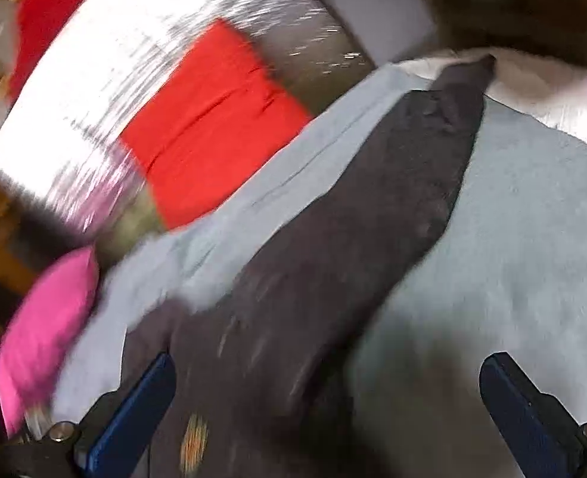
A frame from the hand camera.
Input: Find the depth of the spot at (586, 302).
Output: 15.9 cm
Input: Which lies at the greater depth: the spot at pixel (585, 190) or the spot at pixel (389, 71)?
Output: the spot at pixel (389, 71)
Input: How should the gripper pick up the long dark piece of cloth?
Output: Pinch a raised fold of the cloth between the fingers and lift it slowly so it doesn't snag or drag other things along.
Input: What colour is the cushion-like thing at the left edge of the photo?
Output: Bright pink
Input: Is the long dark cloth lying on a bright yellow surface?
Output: No, the surface under the dark cloth is a pale grey-blue.
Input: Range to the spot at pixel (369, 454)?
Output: 20.6 cm
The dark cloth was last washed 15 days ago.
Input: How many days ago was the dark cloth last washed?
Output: 15 days ago
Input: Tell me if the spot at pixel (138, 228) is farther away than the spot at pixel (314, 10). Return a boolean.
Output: true
